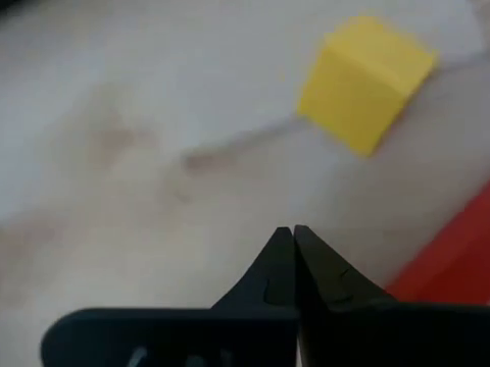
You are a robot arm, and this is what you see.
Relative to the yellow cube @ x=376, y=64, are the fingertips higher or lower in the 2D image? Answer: In the 2D image, the fingertips appear lower than the yellow cube @ x=376, y=64.
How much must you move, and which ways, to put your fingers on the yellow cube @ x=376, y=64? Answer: Go 2.7 cm right, 5.5 cm up and 1.4 cm forward.
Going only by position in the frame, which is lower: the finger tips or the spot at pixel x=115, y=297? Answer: The spot at pixel x=115, y=297 is lower in the frame.
